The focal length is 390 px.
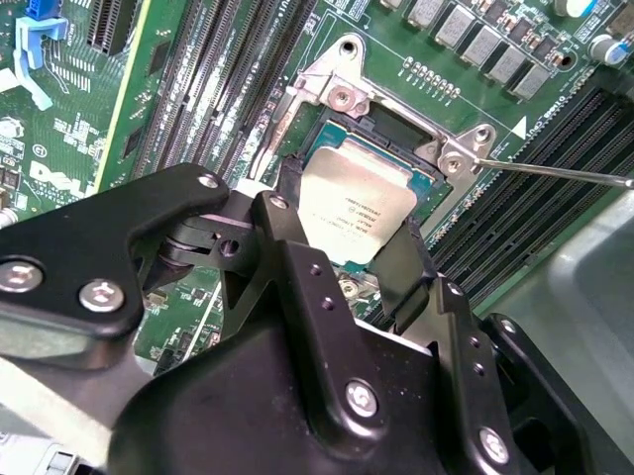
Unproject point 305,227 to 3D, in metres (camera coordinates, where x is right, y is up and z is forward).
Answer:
(-0.004, 0.003, 0.150)

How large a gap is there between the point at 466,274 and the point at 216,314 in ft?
0.394

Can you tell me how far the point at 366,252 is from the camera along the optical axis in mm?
158

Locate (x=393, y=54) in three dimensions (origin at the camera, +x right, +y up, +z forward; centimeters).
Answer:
(2.5, 5.7, 12.4)

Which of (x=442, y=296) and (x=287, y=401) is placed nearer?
(x=287, y=401)

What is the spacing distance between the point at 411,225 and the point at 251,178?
0.063 m

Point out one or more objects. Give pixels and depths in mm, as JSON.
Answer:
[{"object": "cpu", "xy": [359, 209], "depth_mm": 146}, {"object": "thin locking lever", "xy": [566, 173], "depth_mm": 108}]

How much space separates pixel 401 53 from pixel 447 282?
2.89 inches

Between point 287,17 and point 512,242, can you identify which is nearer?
point 287,17

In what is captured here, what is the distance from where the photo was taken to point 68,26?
0.399 feet

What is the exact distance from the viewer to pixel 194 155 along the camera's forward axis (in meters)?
0.143

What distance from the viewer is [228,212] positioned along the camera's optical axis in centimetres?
10.9

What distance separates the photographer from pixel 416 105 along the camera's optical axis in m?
0.133

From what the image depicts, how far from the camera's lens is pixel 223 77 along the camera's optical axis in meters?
0.128

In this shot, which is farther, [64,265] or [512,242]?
[512,242]

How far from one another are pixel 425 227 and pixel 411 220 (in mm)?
12

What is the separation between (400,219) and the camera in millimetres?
148

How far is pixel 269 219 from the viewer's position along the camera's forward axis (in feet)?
0.334
